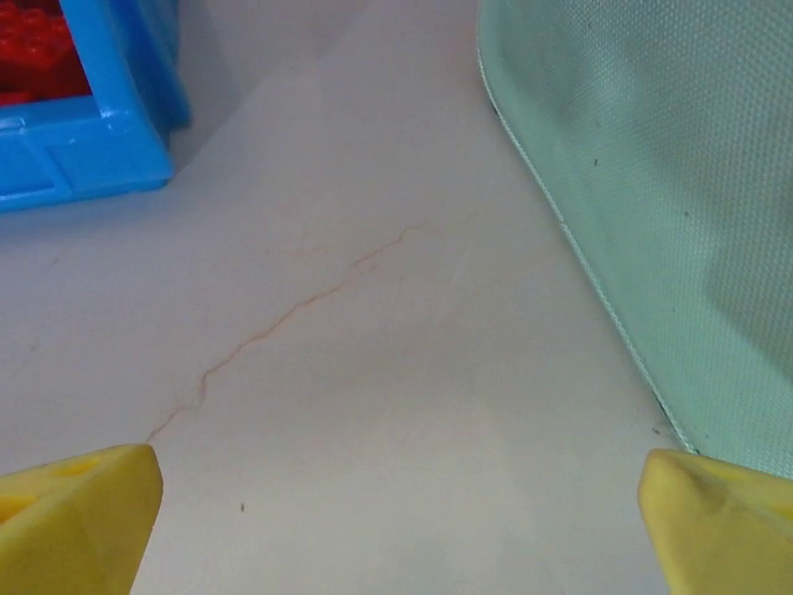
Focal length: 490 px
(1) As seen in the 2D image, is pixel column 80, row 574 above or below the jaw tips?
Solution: Pixel column 80, row 574 appears below the jaw tips in the 2D image.
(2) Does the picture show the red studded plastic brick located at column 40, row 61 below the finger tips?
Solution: No.
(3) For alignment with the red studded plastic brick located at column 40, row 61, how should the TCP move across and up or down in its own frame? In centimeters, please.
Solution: To center the red studded plastic brick located at column 40, row 61 on the tool axis, the gripper moves 15.0 centimeters left and 7.0 centimeters up.
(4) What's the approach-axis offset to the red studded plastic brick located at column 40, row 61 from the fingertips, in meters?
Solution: The red studded plastic brick located at column 40, row 61: 0.154 meters.
